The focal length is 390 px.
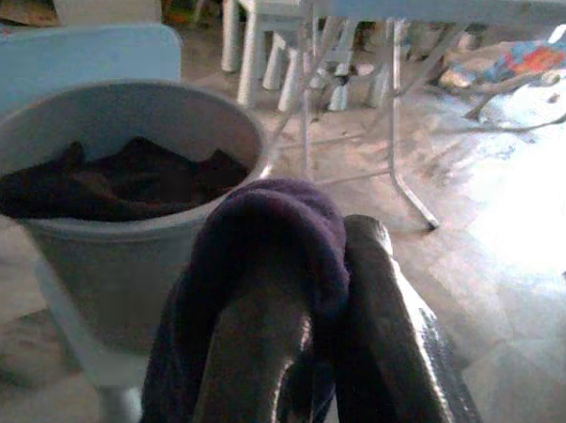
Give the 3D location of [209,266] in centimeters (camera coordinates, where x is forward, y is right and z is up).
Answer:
(7.2, -1.4, -1.0)

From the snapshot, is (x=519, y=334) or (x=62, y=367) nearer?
(x=62, y=367)

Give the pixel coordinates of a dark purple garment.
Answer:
[287, 199]

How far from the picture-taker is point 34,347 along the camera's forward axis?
89.7 cm

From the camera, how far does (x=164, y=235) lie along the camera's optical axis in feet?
1.215

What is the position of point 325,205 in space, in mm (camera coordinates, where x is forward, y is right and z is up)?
(73, 8, 1)

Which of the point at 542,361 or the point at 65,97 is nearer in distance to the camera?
the point at 65,97

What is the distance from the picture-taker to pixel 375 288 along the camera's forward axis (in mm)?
61

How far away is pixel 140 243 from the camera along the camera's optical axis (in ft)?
1.227

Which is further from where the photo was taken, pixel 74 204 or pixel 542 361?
pixel 542 361

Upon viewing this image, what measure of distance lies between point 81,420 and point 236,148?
2.255ft

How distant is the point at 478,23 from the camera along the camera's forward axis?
702 millimetres

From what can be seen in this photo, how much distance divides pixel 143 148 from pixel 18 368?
0.630 metres

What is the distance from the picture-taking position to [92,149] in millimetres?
605

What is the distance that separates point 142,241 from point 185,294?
1.049ft

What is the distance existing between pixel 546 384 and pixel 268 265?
120.6 centimetres

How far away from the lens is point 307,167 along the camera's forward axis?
123.8 centimetres

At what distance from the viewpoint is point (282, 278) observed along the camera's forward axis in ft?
0.203
